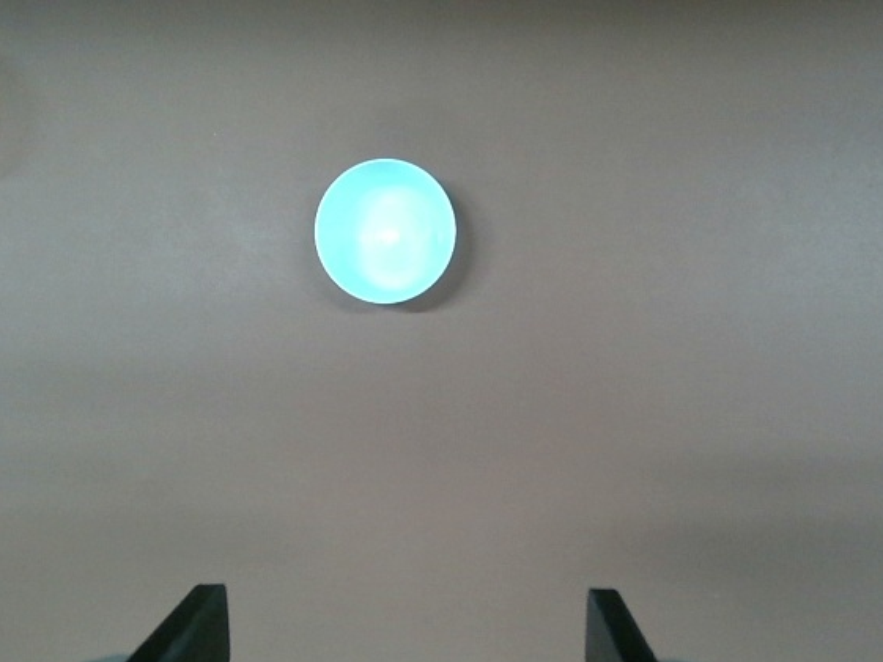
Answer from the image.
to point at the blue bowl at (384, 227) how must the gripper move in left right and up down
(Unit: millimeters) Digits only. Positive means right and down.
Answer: [-48, -152]
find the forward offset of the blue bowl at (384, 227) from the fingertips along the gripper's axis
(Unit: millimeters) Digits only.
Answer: 406
